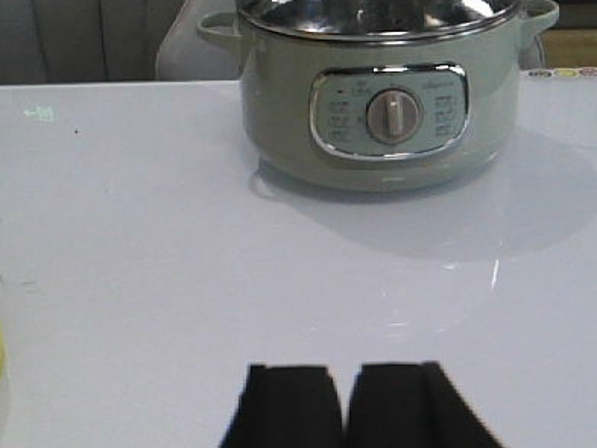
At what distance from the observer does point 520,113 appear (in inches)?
29.58

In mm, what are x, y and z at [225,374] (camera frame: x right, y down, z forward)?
(-43, 90, 451)

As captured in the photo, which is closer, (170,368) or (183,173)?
(170,368)

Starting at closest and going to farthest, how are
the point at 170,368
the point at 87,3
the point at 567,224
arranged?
the point at 170,368
the point at 567,224
the point at 87,3

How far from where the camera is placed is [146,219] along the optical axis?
0.614 meters

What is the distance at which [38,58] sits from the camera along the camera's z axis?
1538mm

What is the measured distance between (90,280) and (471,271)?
0.271 m

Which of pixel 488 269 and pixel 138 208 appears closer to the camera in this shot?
pixel 488 269

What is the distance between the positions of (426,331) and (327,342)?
0.062 metres

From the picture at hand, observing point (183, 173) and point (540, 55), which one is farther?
point (540, 55)

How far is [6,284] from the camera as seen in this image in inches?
21.53

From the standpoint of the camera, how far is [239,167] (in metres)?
0.681

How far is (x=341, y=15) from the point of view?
58.9 cm

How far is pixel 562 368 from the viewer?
0.430 m

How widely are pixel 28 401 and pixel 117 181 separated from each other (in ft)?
0.876

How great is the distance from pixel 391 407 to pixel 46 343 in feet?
1.363

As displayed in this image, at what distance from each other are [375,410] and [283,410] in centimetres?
1.4

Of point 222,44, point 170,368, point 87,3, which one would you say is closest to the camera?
point 170,368

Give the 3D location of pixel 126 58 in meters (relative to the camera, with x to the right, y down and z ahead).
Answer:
(-0.336, -0.325, 1.489)

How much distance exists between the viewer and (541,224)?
571mm

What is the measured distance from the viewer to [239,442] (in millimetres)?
102

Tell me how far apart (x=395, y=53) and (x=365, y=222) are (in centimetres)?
13.3

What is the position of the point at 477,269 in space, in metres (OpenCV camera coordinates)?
(0.126, 0.032, 0.522)
